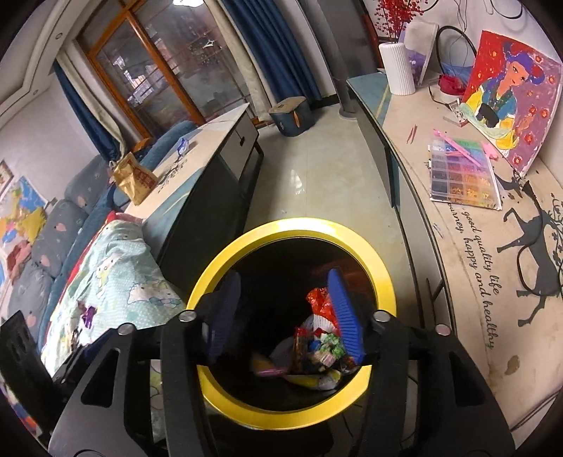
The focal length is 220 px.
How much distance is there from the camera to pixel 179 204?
721mm

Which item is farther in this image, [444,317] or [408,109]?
[408,109]

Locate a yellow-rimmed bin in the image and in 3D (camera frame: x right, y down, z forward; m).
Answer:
(291,225), at (0.014, 0.002, 0.297)

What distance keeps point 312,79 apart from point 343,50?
1.637ft

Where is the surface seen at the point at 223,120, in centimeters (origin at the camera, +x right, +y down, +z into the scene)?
(-37.8, -68.1, 127.3)

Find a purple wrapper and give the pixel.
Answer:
(88, 312)

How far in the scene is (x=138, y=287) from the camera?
0.29 meters

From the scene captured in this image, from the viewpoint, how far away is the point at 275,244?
317 mm

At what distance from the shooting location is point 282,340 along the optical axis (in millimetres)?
388

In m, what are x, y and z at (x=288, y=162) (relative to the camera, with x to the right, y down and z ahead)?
(0.044, -0.404, 1.392)

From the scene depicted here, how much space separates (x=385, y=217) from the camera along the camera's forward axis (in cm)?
81.8

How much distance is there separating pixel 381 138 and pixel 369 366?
0.54 metres

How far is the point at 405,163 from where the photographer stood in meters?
0.38

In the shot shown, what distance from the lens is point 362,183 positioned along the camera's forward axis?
3.266 feet

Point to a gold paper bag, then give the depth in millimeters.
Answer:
(133, 177), 911 millimeters

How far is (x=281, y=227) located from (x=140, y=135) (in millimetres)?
2878

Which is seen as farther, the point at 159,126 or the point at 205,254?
the point at 159,126

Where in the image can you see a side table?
[468,253]

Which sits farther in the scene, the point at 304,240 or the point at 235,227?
the point at 235,227

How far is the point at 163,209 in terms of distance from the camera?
0.76m

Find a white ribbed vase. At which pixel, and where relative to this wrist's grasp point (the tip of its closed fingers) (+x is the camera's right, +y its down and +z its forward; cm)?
[395, 69], offset (38.0, -55.2, 37.9)

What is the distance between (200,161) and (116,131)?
81.15 inches

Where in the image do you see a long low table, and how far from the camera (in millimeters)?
(214, 140), 1044 millimeters
